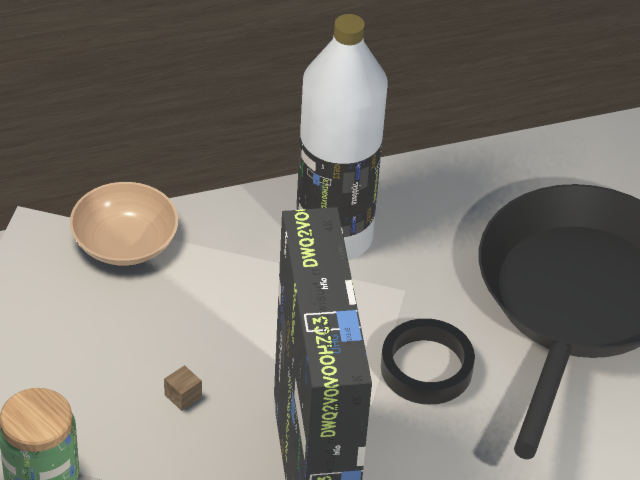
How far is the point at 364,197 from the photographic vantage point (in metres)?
2.122

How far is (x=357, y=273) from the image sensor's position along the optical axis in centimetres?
217.4

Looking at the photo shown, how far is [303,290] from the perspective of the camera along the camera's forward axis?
1.768 m

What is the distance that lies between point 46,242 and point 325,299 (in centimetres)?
52.6

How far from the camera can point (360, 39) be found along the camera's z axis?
198.8cm

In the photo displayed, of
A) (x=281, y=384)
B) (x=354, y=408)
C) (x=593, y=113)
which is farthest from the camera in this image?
(x=593, y=113)

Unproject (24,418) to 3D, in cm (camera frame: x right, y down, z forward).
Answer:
(-28.5, 17.2, 189.8)

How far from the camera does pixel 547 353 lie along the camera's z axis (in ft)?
6.917

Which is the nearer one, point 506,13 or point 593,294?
point 593,294

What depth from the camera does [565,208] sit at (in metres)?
2.224

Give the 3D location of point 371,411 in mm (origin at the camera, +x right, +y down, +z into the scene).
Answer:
(54, 178, 2045)

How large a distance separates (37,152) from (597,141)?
4.479ft

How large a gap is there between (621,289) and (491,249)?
0.492 ft

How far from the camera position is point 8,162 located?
3404mm

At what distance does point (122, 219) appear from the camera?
2.207 metres

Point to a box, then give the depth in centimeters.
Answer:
[319, 353], 171.9 centimeters

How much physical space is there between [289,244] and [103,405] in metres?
0.345

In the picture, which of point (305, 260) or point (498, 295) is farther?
point (498, 295)
